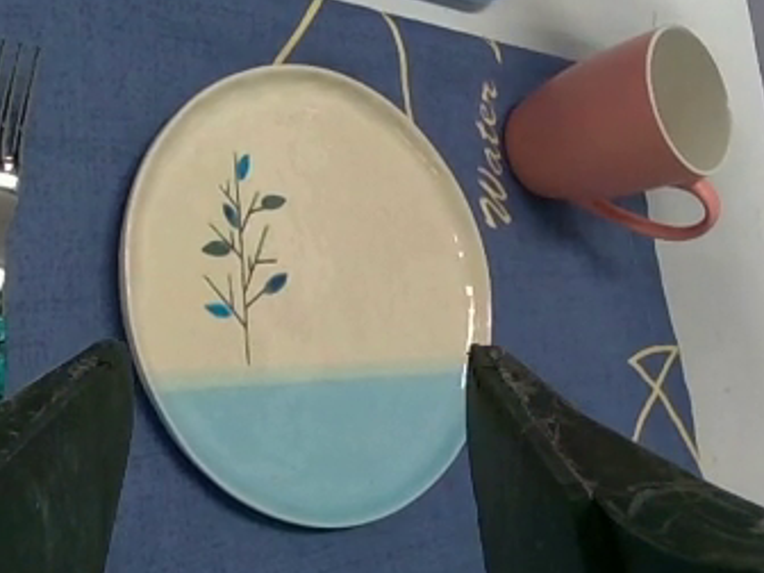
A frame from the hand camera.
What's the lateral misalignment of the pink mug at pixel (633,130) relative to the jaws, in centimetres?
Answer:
15.7 centimetres right
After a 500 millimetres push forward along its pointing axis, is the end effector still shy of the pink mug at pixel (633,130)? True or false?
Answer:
false
